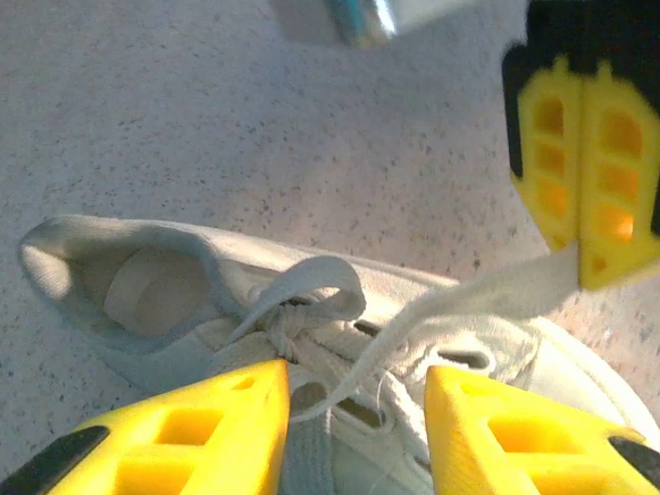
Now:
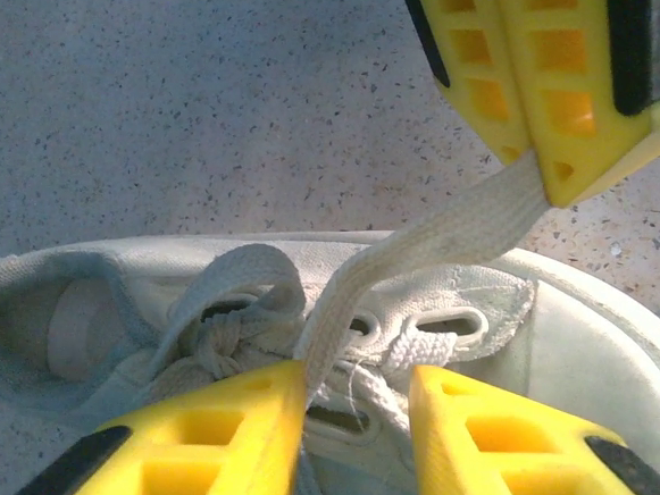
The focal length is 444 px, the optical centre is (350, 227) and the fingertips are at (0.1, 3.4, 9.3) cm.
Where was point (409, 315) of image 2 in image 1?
[433, 343]
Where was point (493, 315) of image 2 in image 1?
[501, 358]
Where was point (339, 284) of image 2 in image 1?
[409, 312]
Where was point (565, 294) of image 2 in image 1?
[561, 356]
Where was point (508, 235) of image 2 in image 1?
[546, 303]
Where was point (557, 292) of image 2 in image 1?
[555, 353]
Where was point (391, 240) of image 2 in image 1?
[460, 287]
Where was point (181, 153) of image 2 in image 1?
[248, 164]
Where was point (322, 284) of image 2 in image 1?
[381, 304]
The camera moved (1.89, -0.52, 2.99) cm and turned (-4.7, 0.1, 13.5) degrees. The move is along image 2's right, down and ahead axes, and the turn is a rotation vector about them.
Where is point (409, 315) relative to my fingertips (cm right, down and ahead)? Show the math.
In image 1: (433, 343)
Lens distortion: small
With the camera's turn undone = (433, 343) rotated by (4.7, -0.1, -13.5) degrees = (451, 283)
Disparity in x = 451 − 409 = 42 px
Pixels from centre = 451 − 350 = 101 px
Depth = (focal length × move right − pixels from centre × move ahead) ÷ disparity = (444 × 1.89 − 101 × 2.99) ÷ 42 = (839.16 − 301.99) ÷ 42 = 537.17 ÷ 42 = 12.8 cm
Right of the camera = (x − centre x) × depth ÷ focal length = (409 − 350) × 12.8 ÷ 444 = 1.7 cm
Down from the camera = (y − centre y) × depth ÷ focal length = (315 − 227) × 12.8 ÷ 444 = 2.5 cm
From the fingertips = (right, down, depth) − fingertips = (1.7, 2.5, 12.8) − (0.1, 3.4, 9.3) = (1.6, -0.9, 3.5) cm
Would the fingertips close on that exact spot? no
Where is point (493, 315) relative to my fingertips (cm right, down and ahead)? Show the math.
In image 1: (501, 358)
Lens distortion: small
With the camera's turn undone = (501, 358) rotated by (4.7, -0.1, -13.5) degrees = (519, 282)
Disparity in y = 282 − 315 = -33 px
Pixels from centre = 282 − 227 = 55 px
Depth = (focal length × move down − pixels from centre × move ahead) ÷ disparity = (444 × (-0.52) − 55 × 2.99) ÷ (-33) = (-230.88 − 164.45) ÷ (-33) = -395.33 ÷ (-33) = 12.0 cm
Right of the camera = (x − centre x) × depth ÷ focal length = (493 − 350) × 12.0 ÷ 444 = 3.9 cm
Down from the camera = (y − centre y) × depth ÷ focal length = (315 − 227) × 12.0 ÷ 444 = 2.4 cm
From the fingertips = (right, down, depth) − fingertips = (3.9, 2.4, 12.0) − (0.1, 3.4, 9.3) = (3.8, -1.0, 2.7) cm
Would the fingertips close on that exact spot? no
